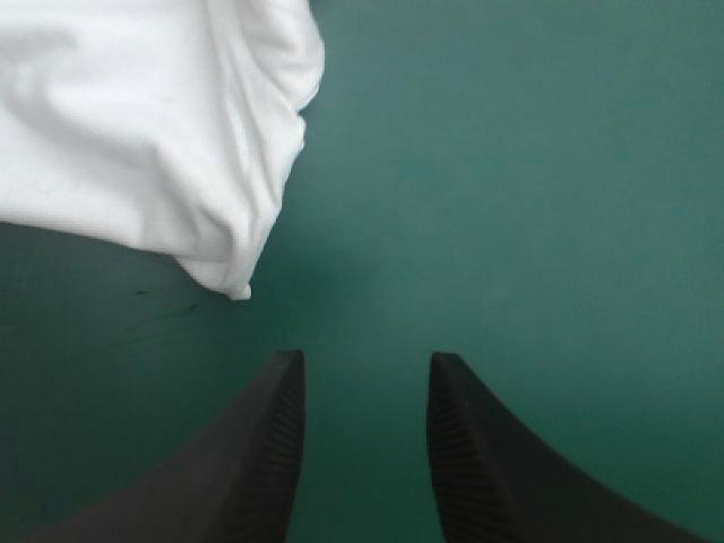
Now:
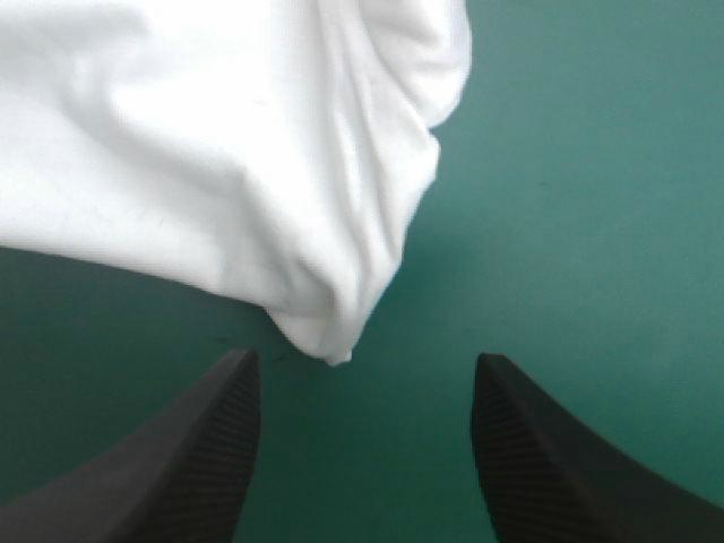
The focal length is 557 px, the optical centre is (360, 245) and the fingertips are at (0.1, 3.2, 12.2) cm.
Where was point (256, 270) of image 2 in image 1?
[169, 225]
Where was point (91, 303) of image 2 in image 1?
[29, 264]
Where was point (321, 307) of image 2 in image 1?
[223, 249]
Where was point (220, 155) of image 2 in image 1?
[137, 134]
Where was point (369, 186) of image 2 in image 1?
[254, 152]
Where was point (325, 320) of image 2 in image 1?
[226, 261]
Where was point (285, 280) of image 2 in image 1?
[193, 229]
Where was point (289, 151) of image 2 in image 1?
[192, 129]
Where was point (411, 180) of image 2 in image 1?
[284, 147]
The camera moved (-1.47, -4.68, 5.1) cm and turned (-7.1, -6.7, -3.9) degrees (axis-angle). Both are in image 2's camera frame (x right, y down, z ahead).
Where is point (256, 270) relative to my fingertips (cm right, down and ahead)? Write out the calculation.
Same point in image 1: (169, 225)
Lens distortion: small
Corrected for the turn = (169, 225) rotated by (7.1, 6.7, 3.9) degrees = (241, 146)
Parallax in y = 146 − 270 = -124 px
Pixels from centre = 146 − 245 = -99 px
Depth = (focal length × move down − pixels from centre × move ahead) ÷ parallax = (557 × (-4.68) − (-99) × 5.1) ÷ (-124) = (-2606.76 − (-504.9)) ÷ (-124) = -2101.86 ÷ (-124) = 17.0 cm
Right of the camera = (x − centre x) × depth ÷ focal length = (256 − 360) × 17.0 ÷ 557 = -3.2 cm
Down from the camera = (y − centre y) × depth ÷ focal length = (270 − 245) × 17.0 ÷ 557 = 0.8 cm
Offset = (right, down, depth) − fingertips = (-3.2, 0.8, 17.0) − (0.1, 3.2, 12.2) = (-3.3, -2.4, 4.8) cm
Between the fingers? no
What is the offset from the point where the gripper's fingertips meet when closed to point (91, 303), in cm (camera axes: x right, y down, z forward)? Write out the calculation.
Same point in image 1: (29, 264)
Lens distortion: small
Corrected for the turn = (29, 264) rotated by (7.1, 6.7, 3.9) degrees = (112, 176)
Parallax in y = 176 − 303 = -127 px
Pixels from centre = 176 − 245 = -69 px
Depth = (focal length × move down − pixels from centre × move ahead) ÷ parallax = (557 × (-4.68) − (-69) × 5.1) ÷ (-127) = (-2606.76 − (-351.9)) ÷ (-127) = -2254.86 ÷ (-127) = 17.8 cm
Right of the camera = (x − centre x) × depth ÷ focal length = (91 − 360) × 17.8 ÷ 557 = -8.6 cm
Down from the camera = (y − centre y) × depth ÷ focal length = (303 − 245) × 17.8 ÷ 557 = 1.9 cm
Offset = (right, down, depth) − fingertips = (-8.6, 1.9, 17.8) − (0.1, 3.2, 12.2) = (-8.7, -1.3, 5.6) cm
Between the fingers? no
